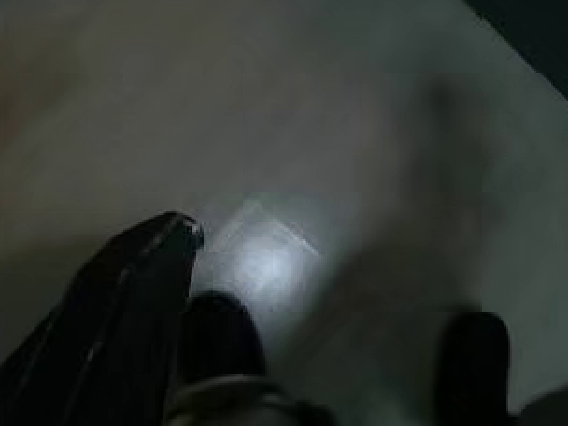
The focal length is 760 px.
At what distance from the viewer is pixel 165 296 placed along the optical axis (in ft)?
0.32

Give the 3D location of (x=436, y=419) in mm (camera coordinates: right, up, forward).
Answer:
(139, -188, 698)

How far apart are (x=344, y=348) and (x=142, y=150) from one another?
0.808ft

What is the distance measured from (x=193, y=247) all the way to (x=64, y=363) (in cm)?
3.5

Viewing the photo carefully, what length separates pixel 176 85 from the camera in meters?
0.67

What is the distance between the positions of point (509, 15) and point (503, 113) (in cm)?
9.2

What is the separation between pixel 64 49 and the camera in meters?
0.65

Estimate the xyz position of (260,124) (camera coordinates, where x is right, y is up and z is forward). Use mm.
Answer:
(-20, 79, 677)

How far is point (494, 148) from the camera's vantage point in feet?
2.34

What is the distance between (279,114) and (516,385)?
1.108 ft

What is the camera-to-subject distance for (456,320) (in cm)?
70.3

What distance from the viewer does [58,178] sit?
642mm

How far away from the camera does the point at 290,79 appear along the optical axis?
68.4cm

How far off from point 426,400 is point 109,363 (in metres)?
0.65

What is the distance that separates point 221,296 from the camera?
0.66m

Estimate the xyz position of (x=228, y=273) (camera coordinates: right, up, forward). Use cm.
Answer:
(-4.6, -5.1, 66.7)

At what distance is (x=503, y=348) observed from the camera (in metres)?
0.68

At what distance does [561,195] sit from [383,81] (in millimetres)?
208
